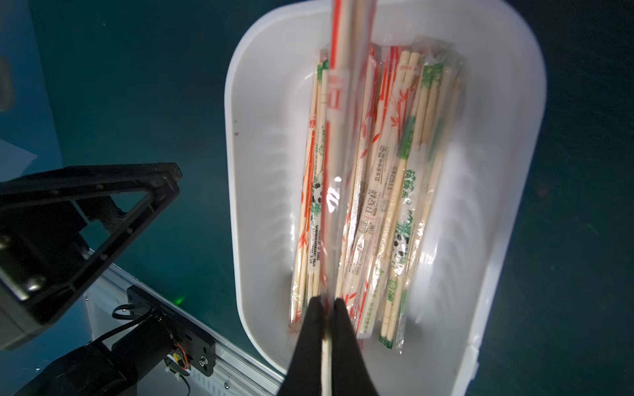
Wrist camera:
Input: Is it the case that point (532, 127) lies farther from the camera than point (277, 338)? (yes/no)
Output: no
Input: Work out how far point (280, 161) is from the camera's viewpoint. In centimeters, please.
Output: about 19.2 centimeters
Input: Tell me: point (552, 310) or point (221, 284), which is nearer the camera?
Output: point (552, 310)
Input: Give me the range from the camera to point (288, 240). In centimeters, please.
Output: about 22.1 centimeters
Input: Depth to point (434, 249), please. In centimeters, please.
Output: about 17.3 centimeters
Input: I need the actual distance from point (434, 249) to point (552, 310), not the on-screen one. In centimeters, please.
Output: about 8.2 centimeters
